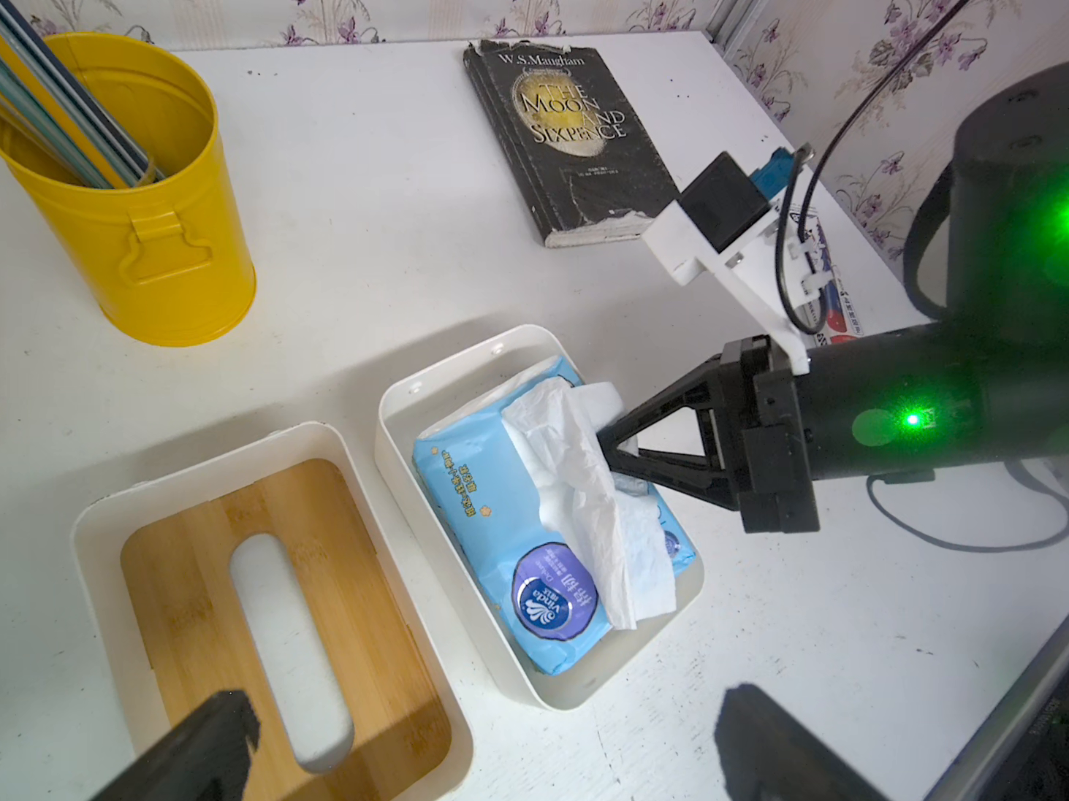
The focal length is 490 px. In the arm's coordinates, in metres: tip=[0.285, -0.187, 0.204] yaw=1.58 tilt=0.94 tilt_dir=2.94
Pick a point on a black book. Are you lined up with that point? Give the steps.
Black book: at (597, 187)
Spot straight below the gripper: (395, 693)
Offset right in the picture ≈ 0.147 m
Offset up in the picture ≈ 0.376 m
Picture right, in the arm's axes = (cos(yaw), sin(yaw)) = (cos(1.58), sin(1.58)) = (-0.009, 1.000)
Picture up, in the arm's axes = (-sin(yaw), cos(yaw)) = (-1.000, -0.009)
Move = offset right × picture right + offset up × picture up = 0.147 × (-0.009, 1.000) + 0.376 × (-1.000, -0.009) = (-0.377, 0.144) m
Target = tip + move = (0.285, -0.187) + (-0.377, 0.144) = (-0.092, -0.043) m
Length of the move = √((-0.377)² + 0.144²) = 0.404 m
Lined up (within 0.02 m)? 0.404 ≥ 0.02, so no
